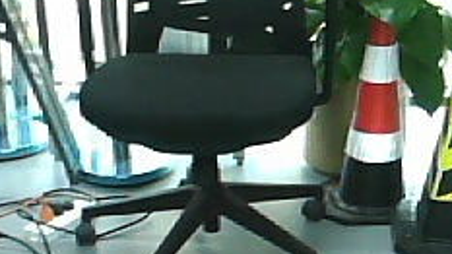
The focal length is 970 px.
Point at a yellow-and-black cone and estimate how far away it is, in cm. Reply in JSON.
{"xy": [367, 192], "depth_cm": 254.5}
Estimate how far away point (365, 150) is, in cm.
251.4
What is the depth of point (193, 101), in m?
1.994
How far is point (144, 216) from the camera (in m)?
2.602
